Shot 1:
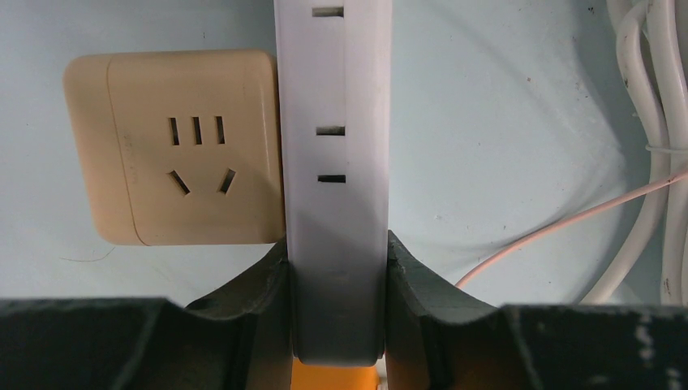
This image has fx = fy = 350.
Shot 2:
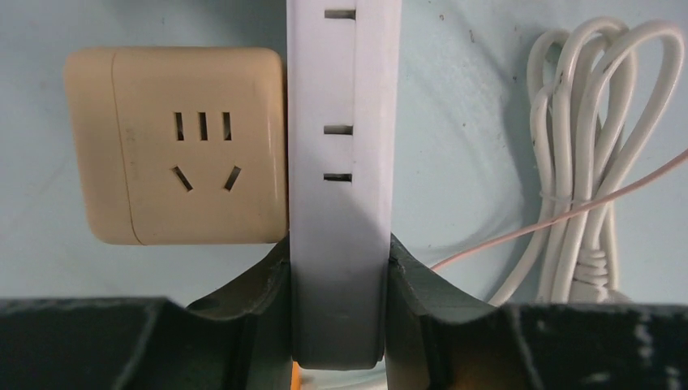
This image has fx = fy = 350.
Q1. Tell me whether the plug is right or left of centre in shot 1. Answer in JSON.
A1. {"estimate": "left"}

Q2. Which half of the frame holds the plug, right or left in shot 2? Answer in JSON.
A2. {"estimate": "left"}

